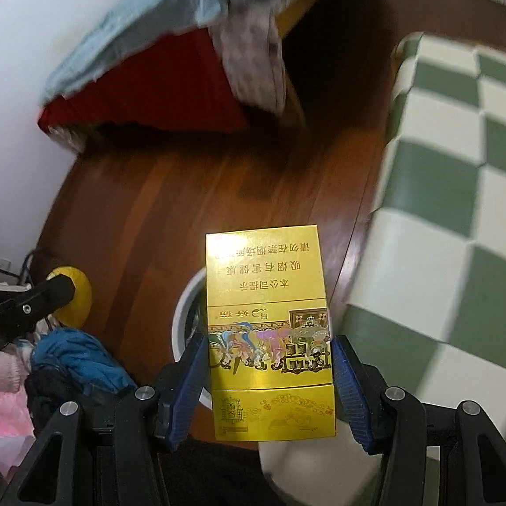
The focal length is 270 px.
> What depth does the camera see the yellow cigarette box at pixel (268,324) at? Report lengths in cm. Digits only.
11.3
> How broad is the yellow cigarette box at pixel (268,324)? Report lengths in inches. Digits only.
2.1
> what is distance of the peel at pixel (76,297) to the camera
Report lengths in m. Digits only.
0.145
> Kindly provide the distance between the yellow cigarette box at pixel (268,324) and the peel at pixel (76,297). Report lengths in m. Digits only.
0.131
